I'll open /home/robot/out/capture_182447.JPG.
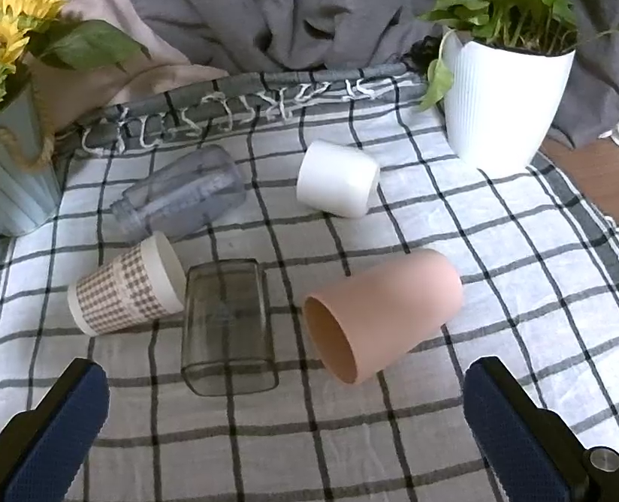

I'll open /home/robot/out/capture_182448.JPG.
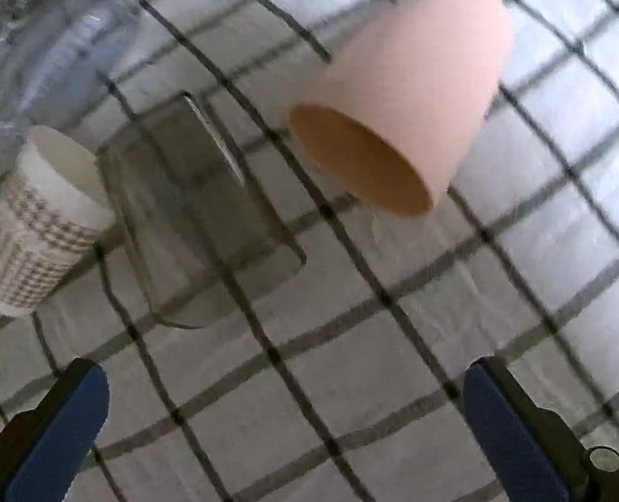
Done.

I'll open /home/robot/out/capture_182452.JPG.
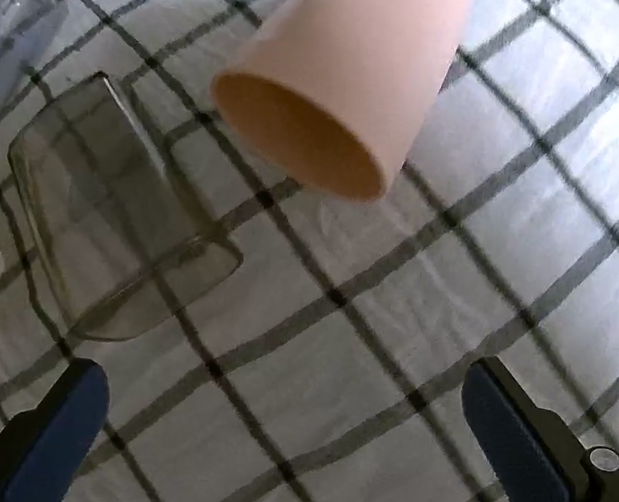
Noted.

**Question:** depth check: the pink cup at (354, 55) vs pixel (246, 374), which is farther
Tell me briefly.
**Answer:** It would be pixel (246, 374).

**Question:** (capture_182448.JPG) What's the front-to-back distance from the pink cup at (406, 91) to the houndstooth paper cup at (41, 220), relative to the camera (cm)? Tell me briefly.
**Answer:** It's 3.7 cm deeper.

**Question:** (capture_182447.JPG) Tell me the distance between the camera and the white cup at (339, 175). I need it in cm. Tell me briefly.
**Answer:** The camera is 41.5 cm from the white cup at (339, 175).

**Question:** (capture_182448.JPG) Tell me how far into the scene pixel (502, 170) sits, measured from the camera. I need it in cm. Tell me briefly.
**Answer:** The depth is 21.4 cm.

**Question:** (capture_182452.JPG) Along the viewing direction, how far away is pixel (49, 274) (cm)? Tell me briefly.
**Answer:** Roughly 14.7 cm.

